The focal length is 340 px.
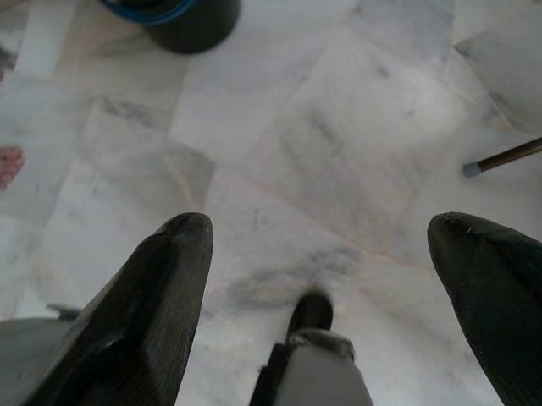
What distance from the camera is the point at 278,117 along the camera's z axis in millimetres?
707

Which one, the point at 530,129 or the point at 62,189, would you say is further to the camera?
the point at 62,189

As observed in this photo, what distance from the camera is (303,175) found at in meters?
0.68

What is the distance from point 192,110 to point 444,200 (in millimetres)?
549

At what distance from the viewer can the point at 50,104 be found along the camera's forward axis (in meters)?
0.81

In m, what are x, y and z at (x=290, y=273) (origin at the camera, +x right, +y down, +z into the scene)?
(0.043, 0.148, 0.660)

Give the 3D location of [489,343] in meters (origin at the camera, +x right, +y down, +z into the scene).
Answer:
(0.049, 0.032, 0.073)

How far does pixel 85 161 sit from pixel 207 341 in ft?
1.56

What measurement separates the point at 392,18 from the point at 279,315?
655 mm

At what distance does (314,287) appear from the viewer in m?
0.65

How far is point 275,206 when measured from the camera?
2.238ft

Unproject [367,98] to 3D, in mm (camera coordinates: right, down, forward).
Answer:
(205, -204, 693)

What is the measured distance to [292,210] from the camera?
2.221ft

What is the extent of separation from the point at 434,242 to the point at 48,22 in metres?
1.08

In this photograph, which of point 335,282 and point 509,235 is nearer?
point 509,235

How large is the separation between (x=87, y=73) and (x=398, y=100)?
725mm

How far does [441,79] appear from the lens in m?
0.68

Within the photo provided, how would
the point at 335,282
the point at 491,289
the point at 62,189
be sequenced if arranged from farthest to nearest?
the point at 62,189 → the point at 335,282 → the point at 491,289

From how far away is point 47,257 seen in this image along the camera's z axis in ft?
2.42

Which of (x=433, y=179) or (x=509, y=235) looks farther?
(x=433, y=179)

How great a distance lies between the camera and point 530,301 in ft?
0.20

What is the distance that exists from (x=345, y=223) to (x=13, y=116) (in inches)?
32.37

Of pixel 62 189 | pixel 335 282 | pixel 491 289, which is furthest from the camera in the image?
pixel 62 189
